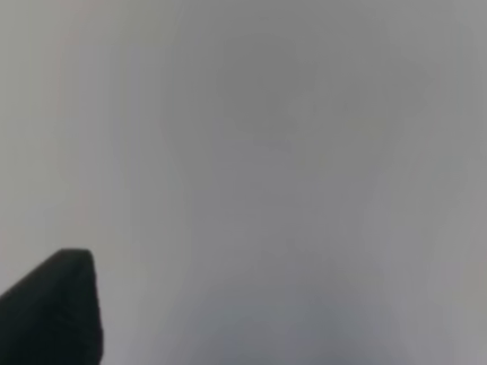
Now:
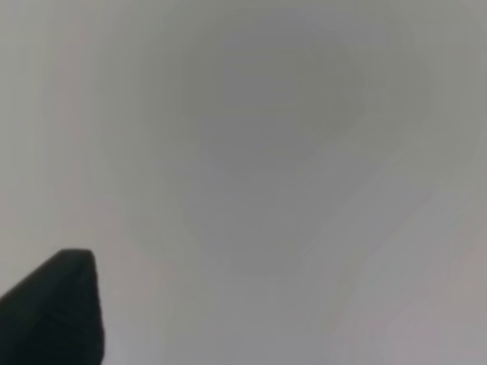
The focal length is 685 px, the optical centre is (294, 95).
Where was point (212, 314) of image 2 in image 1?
[235, 309]
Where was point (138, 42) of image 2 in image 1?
[149, 15]
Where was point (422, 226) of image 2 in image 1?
[439, 220]
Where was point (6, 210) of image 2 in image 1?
[28, 200]
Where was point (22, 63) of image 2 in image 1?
[31, 39]
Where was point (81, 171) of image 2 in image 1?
[100, 158]
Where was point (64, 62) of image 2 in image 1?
[75, 38]
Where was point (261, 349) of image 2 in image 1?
[282, 344]
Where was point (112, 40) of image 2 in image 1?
[122, 12]
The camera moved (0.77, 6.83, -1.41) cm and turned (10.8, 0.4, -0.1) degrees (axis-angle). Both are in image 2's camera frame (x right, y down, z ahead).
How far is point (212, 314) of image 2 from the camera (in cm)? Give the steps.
Match in image 1: (235, 309)
Lens distortion: small
With the camera's turn undone = (235, 309) rotated by (-10.8, -0.4, 0.1) degrees = (225, 462)
Parallax in y = 462 - 314 = 148 px
Pixels from centre = 462 - 95 = 367 px
Depth = (focal length * move down - pixels from centre * move ahead) / parallax = (685 * 6.83 - 367 * (-1.41)) / 148 = (4678.55 - (-517.47)) / 148 = 5196.02 / 148 = 35.1 cm
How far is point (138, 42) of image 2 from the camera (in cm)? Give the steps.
Match in image 1: (149, 15)
Lens distortion: small
With the camera's turn undone = (149, 15) rotated by (-10.8, -0.4, 0.1) degrees = (145, 144)
Parallax in y = 144 - 42 = 102 px
Pixels from centre = 144 - 95 = 49 px
Depth = (focal length * move down - pixels from centre * move ahead) / parallax = (685 * 6.83 - 49 * (-1.41)) / 102 = (4678.55 - (-69.09)) / 102 = 4747.64 / 102 = 46.5 cm
